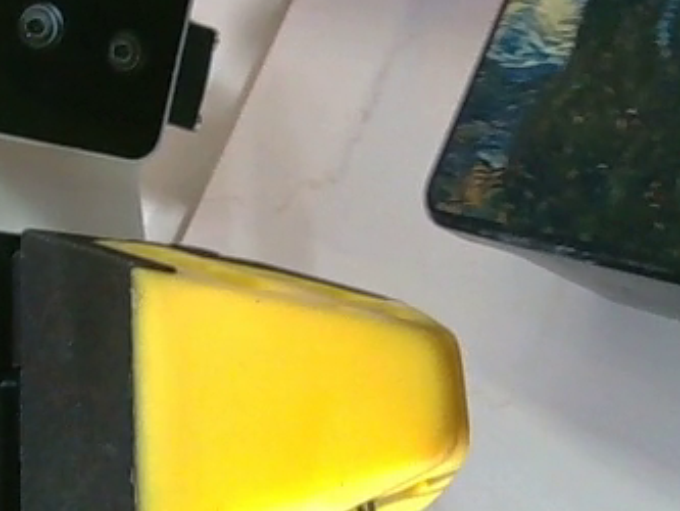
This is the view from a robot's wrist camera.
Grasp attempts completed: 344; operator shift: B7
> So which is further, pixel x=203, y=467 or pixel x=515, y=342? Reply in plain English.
Pixel x=515, y=342, I'd say.
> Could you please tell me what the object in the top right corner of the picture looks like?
A dark-edged item with a painted design
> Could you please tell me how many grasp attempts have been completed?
344 grasp attempts have been completed.
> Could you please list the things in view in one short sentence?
I can see a yellow and black gripper part, a black panel with round metal fasteners, and an item with a painted top on a pale, veined surface.
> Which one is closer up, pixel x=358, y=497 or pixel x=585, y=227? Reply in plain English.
Pixel x=358, y=497, I think.
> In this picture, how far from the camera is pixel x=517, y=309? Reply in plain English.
Approximately 33.6cm.
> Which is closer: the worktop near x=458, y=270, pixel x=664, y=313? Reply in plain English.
Pixel x=664, y=313 is in front.
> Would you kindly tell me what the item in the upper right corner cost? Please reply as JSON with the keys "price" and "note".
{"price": null, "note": "The price can't be told from this photo."}
